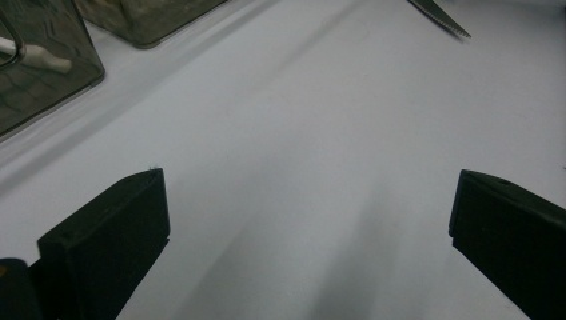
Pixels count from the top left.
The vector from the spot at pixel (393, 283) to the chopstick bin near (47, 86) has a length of 7.8 in.
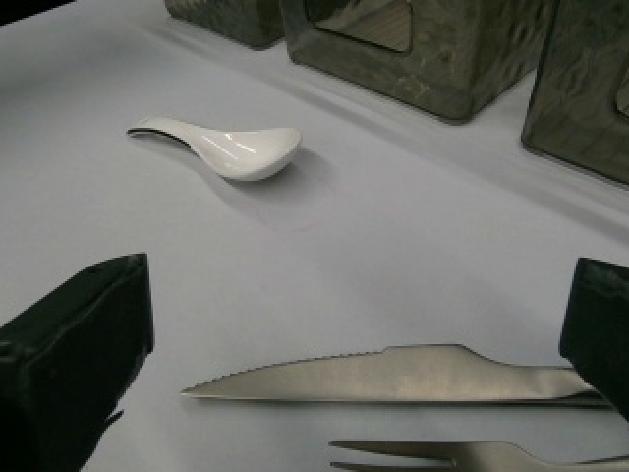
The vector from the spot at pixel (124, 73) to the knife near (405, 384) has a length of 12.7 in.
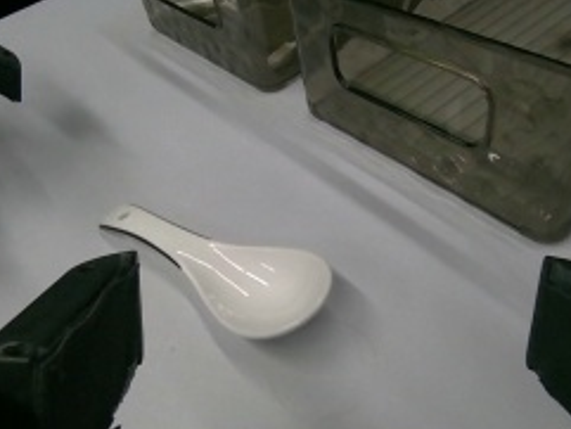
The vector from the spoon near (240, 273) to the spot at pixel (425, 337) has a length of 2.9 in.
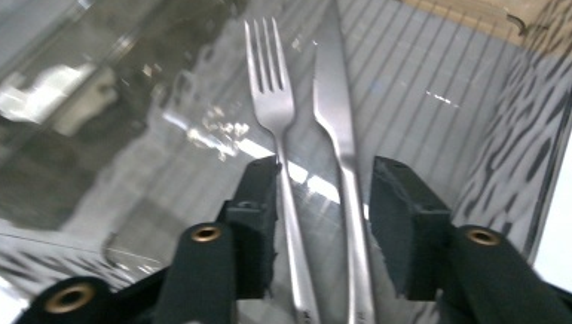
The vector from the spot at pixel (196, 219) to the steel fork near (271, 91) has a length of 3.4 in.
